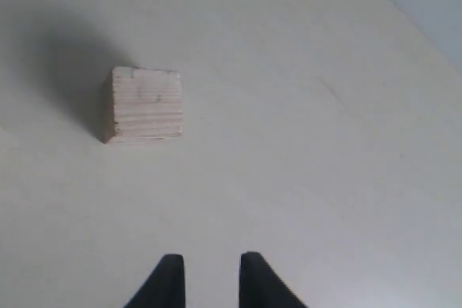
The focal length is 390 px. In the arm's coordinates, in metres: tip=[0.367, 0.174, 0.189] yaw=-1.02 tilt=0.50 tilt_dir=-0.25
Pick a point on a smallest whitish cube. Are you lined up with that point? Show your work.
Smallest whitish cube: pixel (143, 98)
Where the gripper would land: (109, 209)
Error right in the picture: about 0.017 m
Error up in the picture: about 0.086 m
Picture right, in the arm's axes = (cos(yaw), sin(yaw)) = (cos(-1.02), sin(-1.02)) = (0.523, -0.852)
Picture up, in the arm's axes = (-sin(yaw), cos(yaw)) = (0.852, 0.523)
Move = error right * picture right + error up * picture up = 0.017 * (0.523, -0.852) + 0.086 * (0.852, 0.523) = (0.082, 0.030) m
Target = tip + move = (0.367, 0.174) + (0.082, 0.030) = (0.449, 0.204) m
Length of the move = sqrt(0.082^2 + 0.030^2) = 0.087 m
Lined up (within 0.02 m)? 0.087 >= 0.02, so no
